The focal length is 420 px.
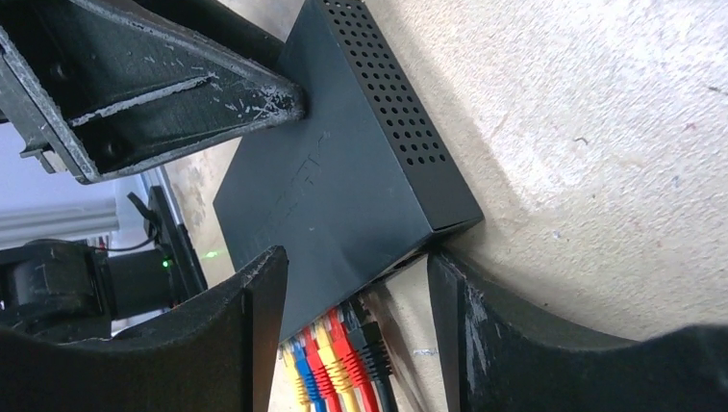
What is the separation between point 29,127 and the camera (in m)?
0.147

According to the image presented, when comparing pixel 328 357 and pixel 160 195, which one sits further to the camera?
pixel 160 195

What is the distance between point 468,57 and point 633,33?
0.152ft

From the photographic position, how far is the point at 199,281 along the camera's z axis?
39.6 centimetres

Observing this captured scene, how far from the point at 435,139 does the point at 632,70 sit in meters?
0.060

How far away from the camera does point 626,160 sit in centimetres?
10.0

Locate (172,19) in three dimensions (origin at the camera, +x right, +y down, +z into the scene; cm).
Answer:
(-8.2, -8.0, 17.8)

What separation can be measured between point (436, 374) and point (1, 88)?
0.610 feet

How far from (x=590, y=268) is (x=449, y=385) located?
0.050 meters

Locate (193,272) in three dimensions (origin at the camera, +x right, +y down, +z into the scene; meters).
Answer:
(-0.166, 0.065, 0.404)

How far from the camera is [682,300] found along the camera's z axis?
3.76 inches

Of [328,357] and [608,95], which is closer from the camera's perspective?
[608,95]

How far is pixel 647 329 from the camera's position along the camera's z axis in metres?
0.102

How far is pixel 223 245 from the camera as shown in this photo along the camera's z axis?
1.109 feet

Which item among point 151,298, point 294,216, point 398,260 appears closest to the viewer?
point 398,260

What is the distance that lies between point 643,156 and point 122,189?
2.275ft

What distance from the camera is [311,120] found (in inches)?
6.45

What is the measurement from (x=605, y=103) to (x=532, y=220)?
0.121ft

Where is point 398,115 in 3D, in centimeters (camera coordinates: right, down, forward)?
(1.1, -3.0, 14.0)

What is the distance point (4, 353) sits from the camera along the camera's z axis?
34 mm

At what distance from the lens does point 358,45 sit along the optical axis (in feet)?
0.489

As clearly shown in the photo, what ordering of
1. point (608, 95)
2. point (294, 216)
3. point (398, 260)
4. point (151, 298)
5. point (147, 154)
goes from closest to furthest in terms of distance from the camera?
1. point (608, 95)
2. point (398, 260)
3. point (147, 154)
4. point (294, 216)
5. point (151, 298)

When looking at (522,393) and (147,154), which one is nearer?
(522,393)
